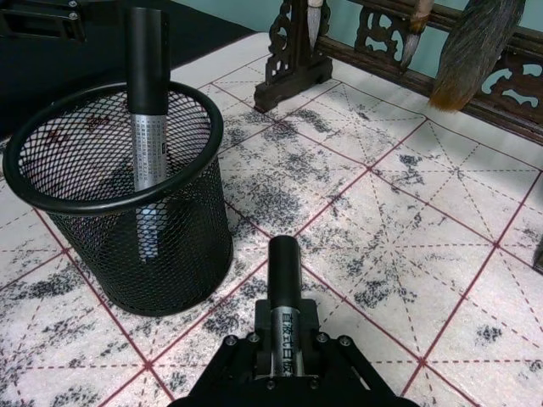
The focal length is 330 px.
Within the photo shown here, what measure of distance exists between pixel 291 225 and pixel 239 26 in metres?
0.342

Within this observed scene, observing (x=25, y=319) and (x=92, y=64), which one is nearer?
(x=25, y=319)

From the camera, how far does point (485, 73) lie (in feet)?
0.640

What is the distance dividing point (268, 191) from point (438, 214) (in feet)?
0.407

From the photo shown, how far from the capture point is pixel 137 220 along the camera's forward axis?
132 mm

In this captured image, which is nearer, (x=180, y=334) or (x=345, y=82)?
(x=180, y=334)

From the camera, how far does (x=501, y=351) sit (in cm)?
17.7

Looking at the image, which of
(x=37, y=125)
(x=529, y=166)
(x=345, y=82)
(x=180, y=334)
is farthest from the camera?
(x=345, y=82)

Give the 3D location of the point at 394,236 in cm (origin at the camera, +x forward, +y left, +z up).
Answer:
(22.5, -8.3, -2.2)

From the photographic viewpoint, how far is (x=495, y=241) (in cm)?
22.3

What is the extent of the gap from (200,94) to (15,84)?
0.282 meters

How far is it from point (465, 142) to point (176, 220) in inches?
10.53

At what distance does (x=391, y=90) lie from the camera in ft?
1.151

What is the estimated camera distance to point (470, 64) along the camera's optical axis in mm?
192

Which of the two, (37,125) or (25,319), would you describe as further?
(25,319)

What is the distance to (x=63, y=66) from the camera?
352 mm

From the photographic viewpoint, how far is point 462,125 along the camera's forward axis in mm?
309

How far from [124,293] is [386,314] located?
14.5 cm

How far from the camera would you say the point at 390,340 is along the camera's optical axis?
0.594 feet

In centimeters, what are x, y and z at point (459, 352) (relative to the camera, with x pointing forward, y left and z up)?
(17.7, -10.0, -7.9)

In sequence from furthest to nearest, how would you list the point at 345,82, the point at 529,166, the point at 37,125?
the point at 345,82
the point at 529,166
the point at 37,125

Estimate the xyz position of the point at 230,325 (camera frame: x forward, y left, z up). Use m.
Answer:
(0.186, 0.023, -0.068)

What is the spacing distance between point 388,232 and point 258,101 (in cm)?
17.5
